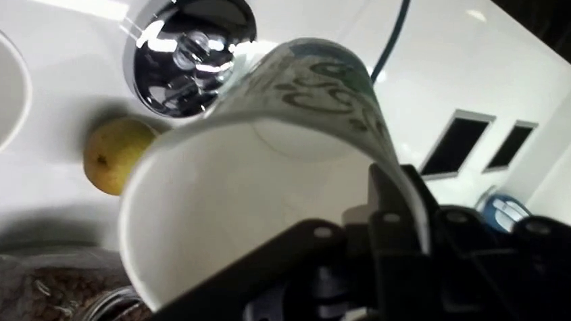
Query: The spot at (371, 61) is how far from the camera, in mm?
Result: 653mm
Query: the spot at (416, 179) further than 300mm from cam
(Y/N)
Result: N
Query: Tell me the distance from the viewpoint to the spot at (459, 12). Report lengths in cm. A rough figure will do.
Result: 74cm
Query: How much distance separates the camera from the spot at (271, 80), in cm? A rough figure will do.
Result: 16cm
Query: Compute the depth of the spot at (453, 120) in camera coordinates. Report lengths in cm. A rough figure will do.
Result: 100cm
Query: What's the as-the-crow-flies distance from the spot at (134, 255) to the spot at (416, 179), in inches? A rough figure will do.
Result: 4in
